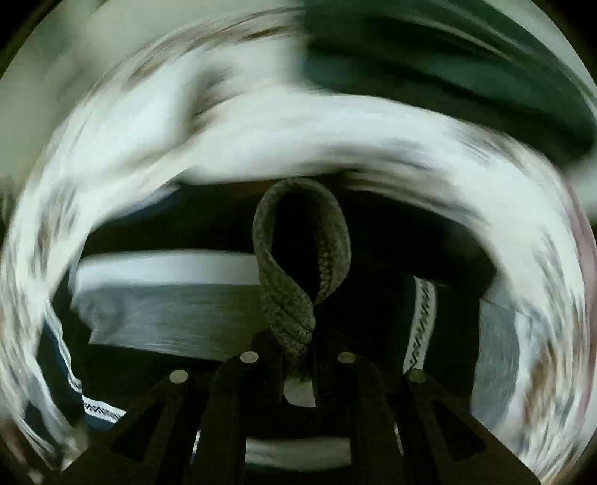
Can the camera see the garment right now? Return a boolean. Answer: True
